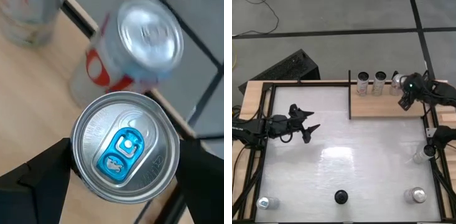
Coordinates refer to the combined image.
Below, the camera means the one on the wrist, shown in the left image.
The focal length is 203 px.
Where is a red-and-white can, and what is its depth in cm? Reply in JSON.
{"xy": [142, 46], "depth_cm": 13.8}
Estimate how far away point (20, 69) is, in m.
0.223
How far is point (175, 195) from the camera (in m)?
0.283
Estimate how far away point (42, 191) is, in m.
0.066
